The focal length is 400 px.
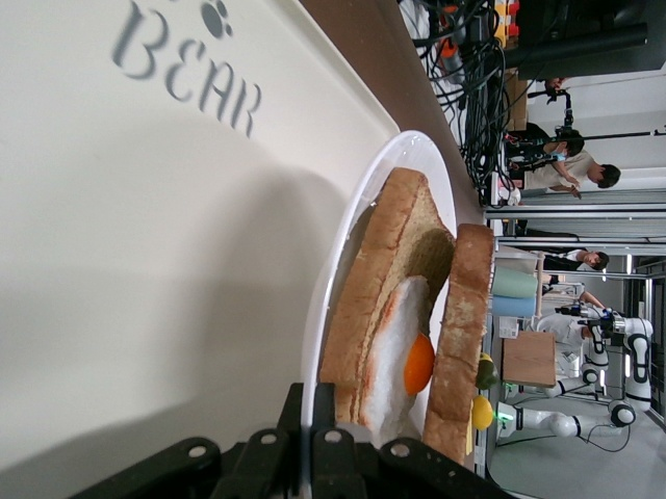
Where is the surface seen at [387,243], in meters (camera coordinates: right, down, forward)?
(0.023, -0.005, 0.179)

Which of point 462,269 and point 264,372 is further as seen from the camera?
point 264,372

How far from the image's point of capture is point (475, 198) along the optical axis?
1.10 m

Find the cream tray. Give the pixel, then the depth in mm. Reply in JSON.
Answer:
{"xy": [125, 260], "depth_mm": 140}

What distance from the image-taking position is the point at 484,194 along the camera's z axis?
1.29 metres

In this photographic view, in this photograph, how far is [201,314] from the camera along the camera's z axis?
17.4cm

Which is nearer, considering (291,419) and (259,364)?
(291,419)

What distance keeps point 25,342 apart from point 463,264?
0.541 feet

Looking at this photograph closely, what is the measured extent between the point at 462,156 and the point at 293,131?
0.74 metres

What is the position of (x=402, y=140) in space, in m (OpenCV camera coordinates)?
(0.031, -0.053, 0.189)

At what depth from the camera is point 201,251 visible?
173mm

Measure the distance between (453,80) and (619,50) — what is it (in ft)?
1.18

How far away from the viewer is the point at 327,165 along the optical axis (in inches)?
10.91

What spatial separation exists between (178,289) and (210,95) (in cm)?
8.5

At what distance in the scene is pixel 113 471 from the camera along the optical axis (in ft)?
0.45

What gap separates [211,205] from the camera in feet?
0.58

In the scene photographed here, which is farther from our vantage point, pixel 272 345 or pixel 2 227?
pixel 272 345

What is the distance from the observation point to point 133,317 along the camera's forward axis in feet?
0.47
